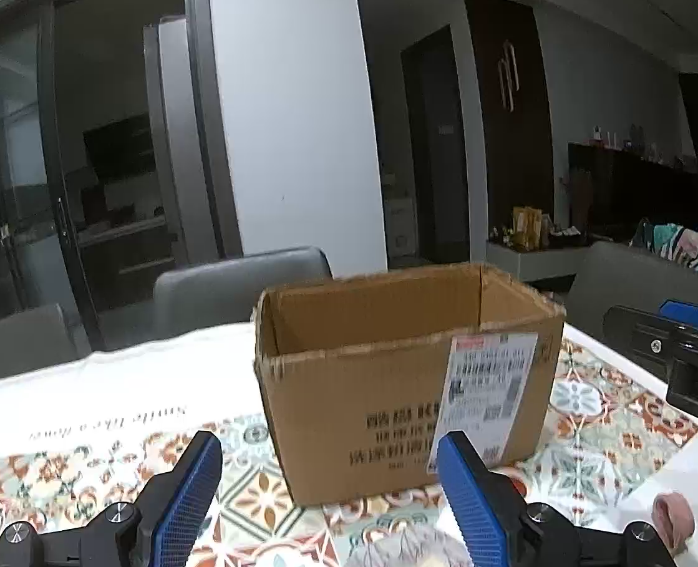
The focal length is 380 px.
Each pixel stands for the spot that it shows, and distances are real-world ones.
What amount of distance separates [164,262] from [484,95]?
288.2 cm

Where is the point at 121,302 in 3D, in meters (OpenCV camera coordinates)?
(-2.062, 0.118, 3.064)

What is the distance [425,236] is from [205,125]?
267.9 cm

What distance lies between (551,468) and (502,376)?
127 millimetres

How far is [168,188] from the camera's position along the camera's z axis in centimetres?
153.3

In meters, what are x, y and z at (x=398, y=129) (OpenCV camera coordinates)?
(0.496, -1.545, 3.595)

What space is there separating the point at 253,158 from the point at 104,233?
2.399 m

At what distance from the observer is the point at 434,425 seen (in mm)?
268

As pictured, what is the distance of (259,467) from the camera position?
0.335m

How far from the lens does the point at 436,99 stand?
2964 mm

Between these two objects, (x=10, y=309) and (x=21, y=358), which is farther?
(x=10, y=309)

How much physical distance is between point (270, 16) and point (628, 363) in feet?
5.125

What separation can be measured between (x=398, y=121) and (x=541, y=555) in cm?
391.3

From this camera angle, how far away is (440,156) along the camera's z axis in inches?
123.77

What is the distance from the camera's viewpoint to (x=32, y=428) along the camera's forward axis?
1.303ft

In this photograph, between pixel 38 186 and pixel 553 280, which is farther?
pixel 553 280

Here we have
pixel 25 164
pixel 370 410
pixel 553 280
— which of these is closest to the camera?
pixel 370 410

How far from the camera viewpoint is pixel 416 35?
284.8 centimetres

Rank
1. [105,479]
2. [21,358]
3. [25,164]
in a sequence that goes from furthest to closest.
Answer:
1. [25,164]
2. [21,358]
3. [105,479]

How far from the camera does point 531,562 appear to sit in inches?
2.21

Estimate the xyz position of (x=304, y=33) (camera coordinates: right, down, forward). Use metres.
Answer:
(-0.156, -1.000, 1.279)

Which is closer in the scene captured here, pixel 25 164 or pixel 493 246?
pixel 25 164

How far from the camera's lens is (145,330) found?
2683mm
